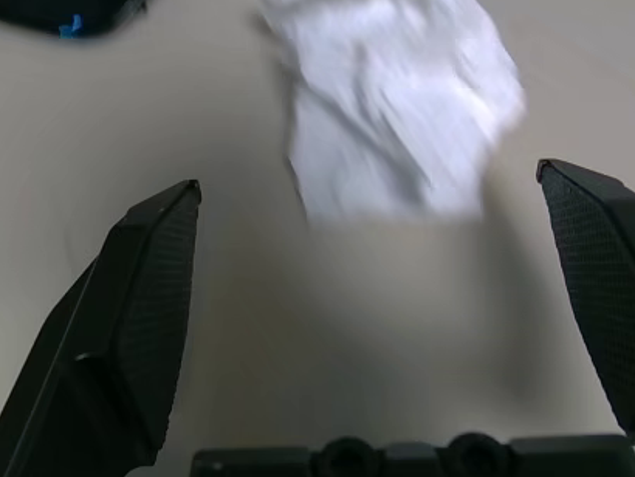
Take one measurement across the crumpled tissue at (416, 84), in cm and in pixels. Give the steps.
Real size ≈ 6.0 cm
Edges: (291, 109), (514, 65)
Size in pixels = √((514 - 291)² + (109 - 65)²) = 227 px
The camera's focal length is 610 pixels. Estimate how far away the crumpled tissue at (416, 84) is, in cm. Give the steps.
Depth = focal length × real size / size in pixels = 610 × 6.0 / 227 = 16.1 cm
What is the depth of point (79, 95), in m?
0.16
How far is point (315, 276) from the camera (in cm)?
13.2
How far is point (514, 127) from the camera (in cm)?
15.8
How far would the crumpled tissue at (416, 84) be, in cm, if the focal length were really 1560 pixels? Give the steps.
Depth = focal length × real size / size in pixels = 1560 × 6.0 / 227 = 41.2 cm
